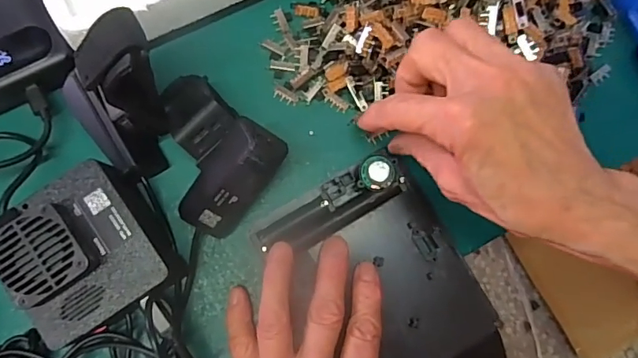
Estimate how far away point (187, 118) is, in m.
0.219
